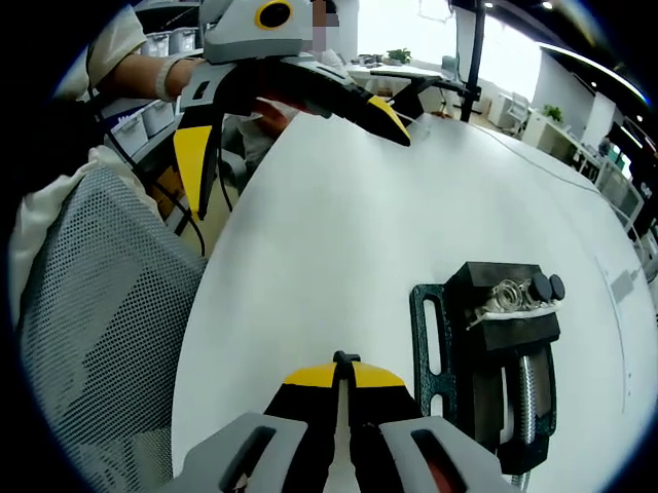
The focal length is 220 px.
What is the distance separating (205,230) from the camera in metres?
1.275

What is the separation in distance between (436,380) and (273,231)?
18.8cm

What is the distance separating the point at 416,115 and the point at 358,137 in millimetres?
222

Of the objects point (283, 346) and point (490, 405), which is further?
point (283, 346)

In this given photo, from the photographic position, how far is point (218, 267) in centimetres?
18.1

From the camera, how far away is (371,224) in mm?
207

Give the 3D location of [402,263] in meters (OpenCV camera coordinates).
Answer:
(0.053, 0.003, 0.180)

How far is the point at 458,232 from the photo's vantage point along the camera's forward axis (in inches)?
7.90

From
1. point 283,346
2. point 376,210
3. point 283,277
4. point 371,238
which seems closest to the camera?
point 283,346

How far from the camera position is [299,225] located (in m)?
0.208

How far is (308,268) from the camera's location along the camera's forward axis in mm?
179

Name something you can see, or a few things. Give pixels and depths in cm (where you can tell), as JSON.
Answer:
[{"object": "black vise", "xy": [494, 339], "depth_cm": 9.6}, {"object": "mesh chair", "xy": [93, 308]}]

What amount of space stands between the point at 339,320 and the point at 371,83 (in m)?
2.050

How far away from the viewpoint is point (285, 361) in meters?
0.135

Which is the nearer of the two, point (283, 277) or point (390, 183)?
point (283, 277)

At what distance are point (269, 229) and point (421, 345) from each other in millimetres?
169

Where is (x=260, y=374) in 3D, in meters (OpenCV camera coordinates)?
(-0.055, 0.079, 0.129)

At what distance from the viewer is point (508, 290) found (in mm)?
109
